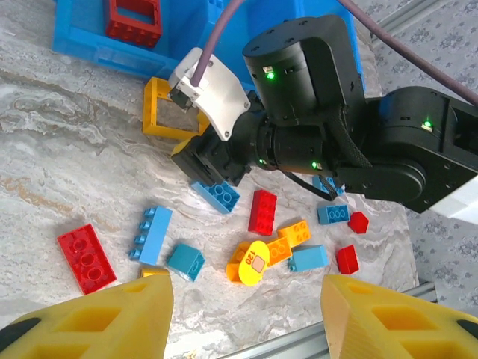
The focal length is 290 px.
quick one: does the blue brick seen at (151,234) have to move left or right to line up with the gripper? right
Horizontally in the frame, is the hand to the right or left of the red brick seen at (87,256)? right
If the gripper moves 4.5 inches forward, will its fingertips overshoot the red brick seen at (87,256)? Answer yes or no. No
